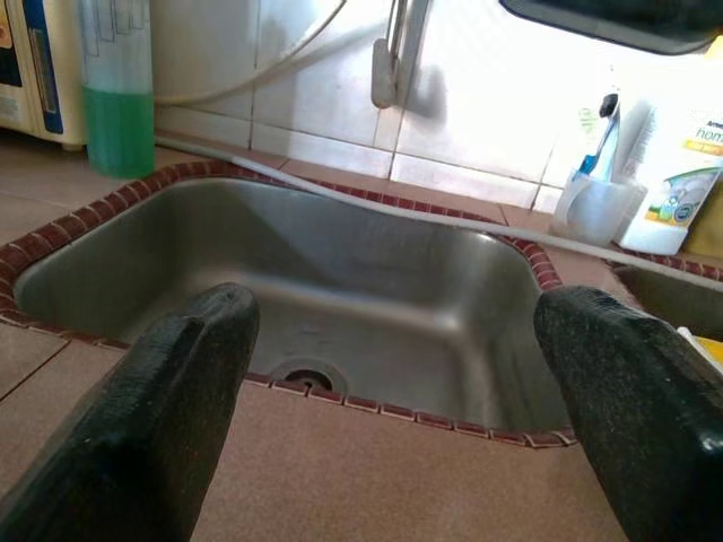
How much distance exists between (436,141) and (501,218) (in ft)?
0.430

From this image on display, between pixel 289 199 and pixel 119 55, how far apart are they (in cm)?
22.2

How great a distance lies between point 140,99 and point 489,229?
387mm

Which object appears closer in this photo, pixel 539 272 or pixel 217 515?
pixel 217 515

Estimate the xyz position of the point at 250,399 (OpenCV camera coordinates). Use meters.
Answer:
(-0.058, 0.068, 0.233)

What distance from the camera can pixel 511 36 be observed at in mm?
527

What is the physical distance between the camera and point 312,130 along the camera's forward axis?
0.600m

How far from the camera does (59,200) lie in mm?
394

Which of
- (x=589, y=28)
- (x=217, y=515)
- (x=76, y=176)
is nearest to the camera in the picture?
(x=217, y=515)

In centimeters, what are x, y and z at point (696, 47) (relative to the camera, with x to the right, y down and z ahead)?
(36.0, -23.8, 49.2)

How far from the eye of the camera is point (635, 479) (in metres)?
0.070

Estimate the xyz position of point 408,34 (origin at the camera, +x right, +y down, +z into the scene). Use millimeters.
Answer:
(52, -272, 529)

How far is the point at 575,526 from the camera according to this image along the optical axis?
0.204m

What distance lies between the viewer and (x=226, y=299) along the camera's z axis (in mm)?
88

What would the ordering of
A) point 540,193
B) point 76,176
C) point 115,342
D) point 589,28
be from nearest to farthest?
point 115,342 → point 76,176 → point 589,28 → point 540,193

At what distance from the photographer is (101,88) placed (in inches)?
16.27

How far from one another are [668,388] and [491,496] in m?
0.171

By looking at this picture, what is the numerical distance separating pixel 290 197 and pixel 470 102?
252mm

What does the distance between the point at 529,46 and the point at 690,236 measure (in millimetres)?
308

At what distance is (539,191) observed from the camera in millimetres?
601

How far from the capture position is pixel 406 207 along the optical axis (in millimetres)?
546

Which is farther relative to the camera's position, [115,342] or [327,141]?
[327,141]
